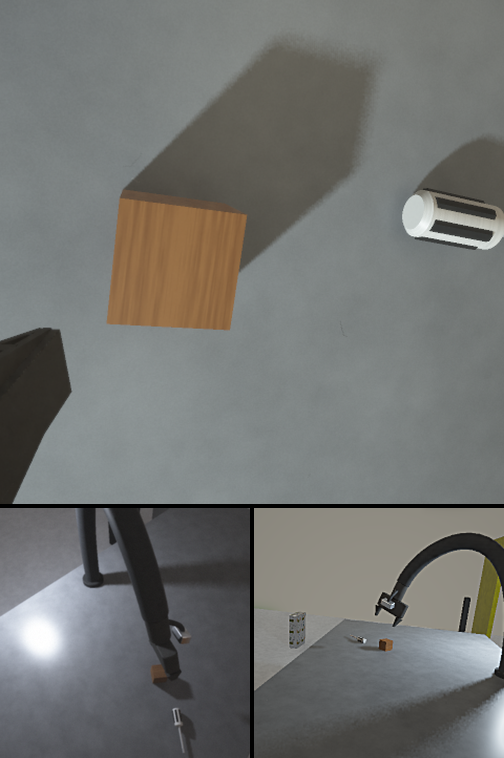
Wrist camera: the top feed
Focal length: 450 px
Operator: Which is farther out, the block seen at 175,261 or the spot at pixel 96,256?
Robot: the spot at pixel 96,256
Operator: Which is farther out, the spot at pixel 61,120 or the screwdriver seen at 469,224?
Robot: the screwdriver seen at 469,224
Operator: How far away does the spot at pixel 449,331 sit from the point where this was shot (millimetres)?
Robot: It's roughly 253 millimetres from the lens.
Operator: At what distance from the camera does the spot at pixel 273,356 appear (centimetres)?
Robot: The depth is 22.9 centimetres.
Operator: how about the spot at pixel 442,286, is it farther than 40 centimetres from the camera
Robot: No.
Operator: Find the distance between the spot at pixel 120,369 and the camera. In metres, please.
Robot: Roughly 0.211 metres from the viewpoint.
